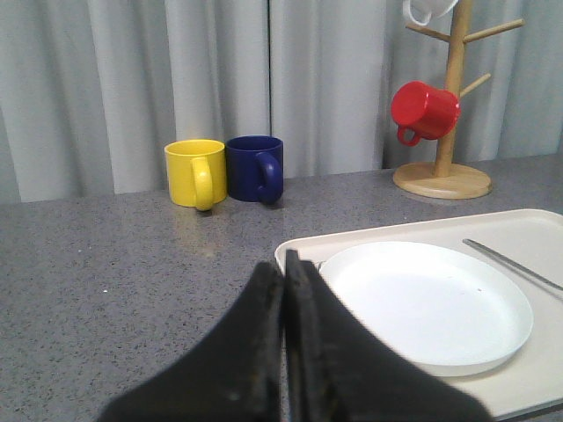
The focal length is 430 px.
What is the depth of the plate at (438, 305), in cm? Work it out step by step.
Real size: about 18.1 cm
Edge pixels: (349, 249), (513, 353)
Apparent size = sqrt((513 - 349)^2 + (353 - 249)^2) = 194 px
Depth = focal length * real size / apparent size = 430 * 18.1 / 194 = 40.1 cm
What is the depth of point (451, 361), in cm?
33.8
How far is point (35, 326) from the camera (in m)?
0.389
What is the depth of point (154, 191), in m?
0.695
